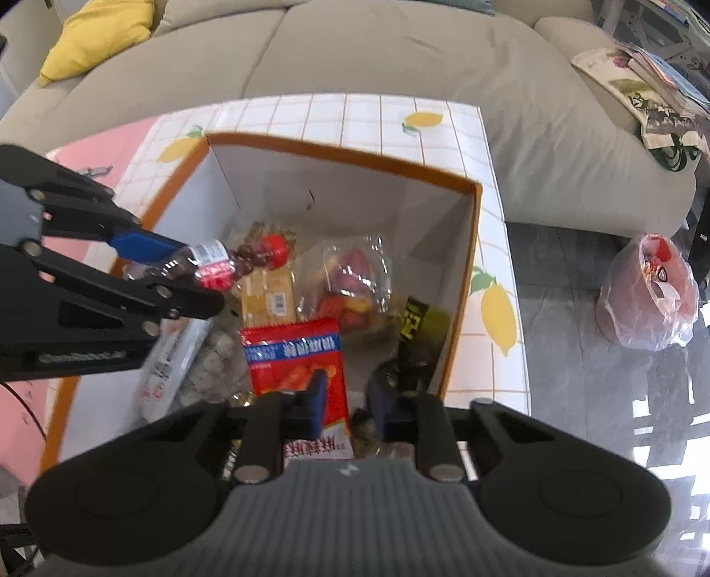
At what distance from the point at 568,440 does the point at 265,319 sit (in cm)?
20.9

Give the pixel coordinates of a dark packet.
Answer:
[412, 323]

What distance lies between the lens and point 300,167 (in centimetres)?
23.7

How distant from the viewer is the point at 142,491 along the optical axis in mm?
45

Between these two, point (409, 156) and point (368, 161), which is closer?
point (368, 161)

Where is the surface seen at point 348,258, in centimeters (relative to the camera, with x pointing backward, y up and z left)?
(-24.4, 2.9, 0.1)

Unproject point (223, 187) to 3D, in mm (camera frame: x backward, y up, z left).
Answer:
(-278, 102, 116)

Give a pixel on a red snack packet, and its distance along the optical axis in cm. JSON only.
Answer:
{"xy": [292, 350], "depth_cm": 20.8}

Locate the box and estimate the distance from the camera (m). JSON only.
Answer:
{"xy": [337, 150], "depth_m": 0.212}

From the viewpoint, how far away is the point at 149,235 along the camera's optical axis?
149 mm

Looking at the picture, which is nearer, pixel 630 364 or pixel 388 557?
pixel 388 557

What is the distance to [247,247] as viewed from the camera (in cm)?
18.7

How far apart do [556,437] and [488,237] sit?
0.294 m

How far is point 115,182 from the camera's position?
37.4 cm

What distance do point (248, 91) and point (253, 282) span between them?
41.0 centimetres

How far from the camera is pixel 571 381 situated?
0.645 meters

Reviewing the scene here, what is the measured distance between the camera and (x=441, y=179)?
0.206m

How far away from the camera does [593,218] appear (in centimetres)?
57.2

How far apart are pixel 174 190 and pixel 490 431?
0.248 metres

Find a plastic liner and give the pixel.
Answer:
(648, 289)

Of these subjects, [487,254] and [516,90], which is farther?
[516,90]
